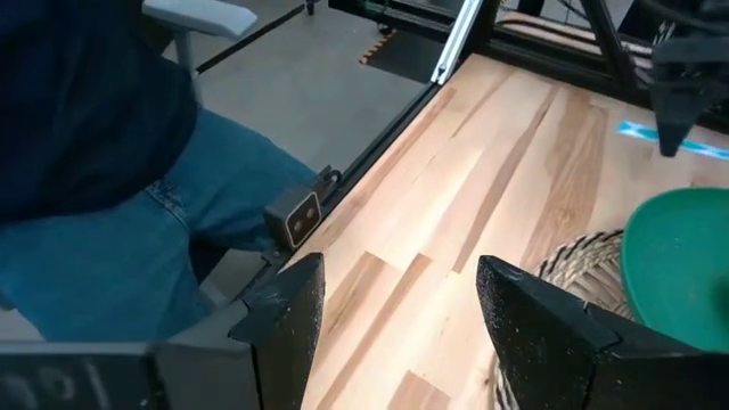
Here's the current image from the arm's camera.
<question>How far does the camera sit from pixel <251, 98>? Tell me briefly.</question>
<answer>The camera sees pixel <251, 98> at a depth of 1959 mm.</answer>
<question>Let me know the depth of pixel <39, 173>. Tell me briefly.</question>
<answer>The camera is separated from pixel <39, 173> by 485 mm.</answer>
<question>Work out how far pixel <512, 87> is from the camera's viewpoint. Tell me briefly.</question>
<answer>In camera coordinates, pixel <512, 87> has a depth of 542 mm.</answer>
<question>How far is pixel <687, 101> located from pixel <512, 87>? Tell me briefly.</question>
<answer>Between pixel <687, 101> and pixel <512, 87>, the distance is 218 mm.</answer>
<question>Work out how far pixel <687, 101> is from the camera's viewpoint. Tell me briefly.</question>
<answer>The picture puts pixel <687, 101> at a depth of 367 mm.</answer>
